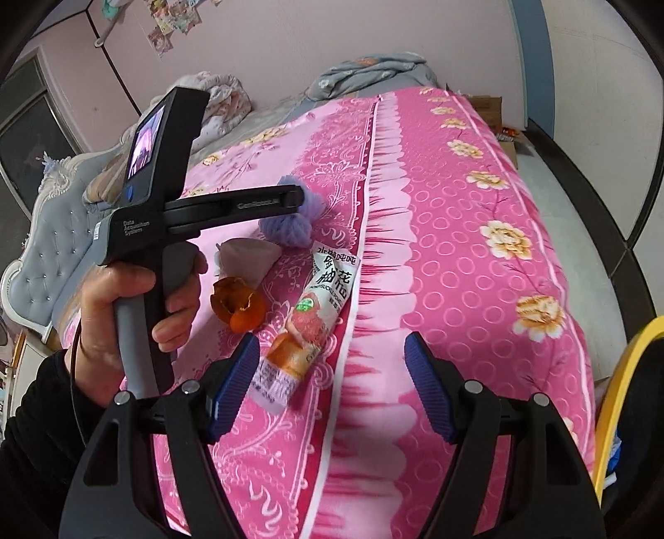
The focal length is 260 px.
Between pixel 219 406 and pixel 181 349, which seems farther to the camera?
pixel 181 349

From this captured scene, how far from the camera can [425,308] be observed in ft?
0.555

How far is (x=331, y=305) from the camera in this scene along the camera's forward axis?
0.175 metres

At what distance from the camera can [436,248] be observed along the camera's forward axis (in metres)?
0.198

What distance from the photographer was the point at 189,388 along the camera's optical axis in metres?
0.071

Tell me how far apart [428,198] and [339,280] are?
130 millimetres

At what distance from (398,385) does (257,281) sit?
0.529 feet

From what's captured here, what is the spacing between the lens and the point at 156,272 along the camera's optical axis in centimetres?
13.7

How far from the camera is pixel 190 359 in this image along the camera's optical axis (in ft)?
0.663

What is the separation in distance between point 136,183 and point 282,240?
0.145m

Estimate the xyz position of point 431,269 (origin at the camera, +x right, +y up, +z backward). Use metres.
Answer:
(0.076, 0.000, -0.187)

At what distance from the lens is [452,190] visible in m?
0.235

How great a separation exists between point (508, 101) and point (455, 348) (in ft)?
5.585

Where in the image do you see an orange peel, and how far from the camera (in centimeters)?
(239, 307), 19.7 centimeters

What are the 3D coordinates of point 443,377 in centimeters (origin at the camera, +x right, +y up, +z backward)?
(4.0, -4.0, -8.1)

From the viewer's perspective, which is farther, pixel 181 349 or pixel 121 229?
pixel 181 349

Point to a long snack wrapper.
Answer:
(307, 319)

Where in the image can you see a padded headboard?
(46, 249)

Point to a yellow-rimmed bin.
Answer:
(618,394)

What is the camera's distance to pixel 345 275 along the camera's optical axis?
0.197m

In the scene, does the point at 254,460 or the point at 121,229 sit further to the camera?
the point at 254,460
